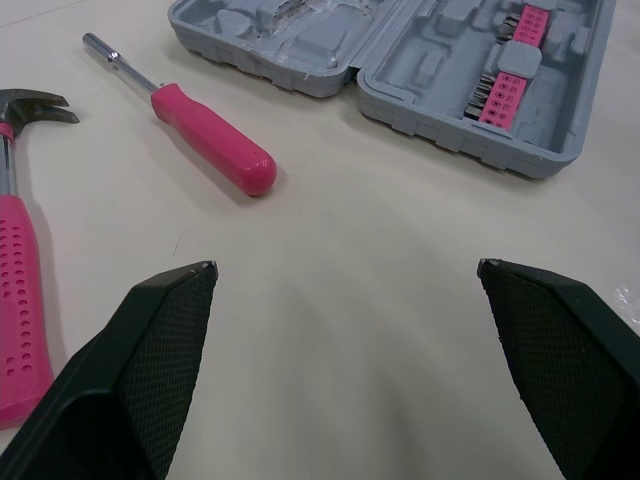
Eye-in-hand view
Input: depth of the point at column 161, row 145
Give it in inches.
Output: Measured from the camera, the point at column 161, row 145 is 8.7 inches away.
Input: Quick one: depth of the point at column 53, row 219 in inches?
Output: The scene depth at the point at column 53, row 219 is 7.7 inches.
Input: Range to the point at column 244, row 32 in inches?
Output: The estimated depth of the point at column 244, row 32 from the camera is 10.1 inches.
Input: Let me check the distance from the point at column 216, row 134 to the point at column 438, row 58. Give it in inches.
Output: The estimated distance from the point at column 438, row 58 to the point at column 216, row 134 is 5.7 inches.
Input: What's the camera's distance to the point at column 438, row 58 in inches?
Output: The distance from the camera to the point at column 438, row 58 is 9.6 inches.
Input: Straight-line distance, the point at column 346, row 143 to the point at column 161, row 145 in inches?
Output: Going straight from the point at column 346, row 143 to the point at column 161, row 145 covers 4.1 inches.
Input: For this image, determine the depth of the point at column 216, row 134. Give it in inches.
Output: The point at column 216, row 134 has a depth from the camera of 7.9 inches.
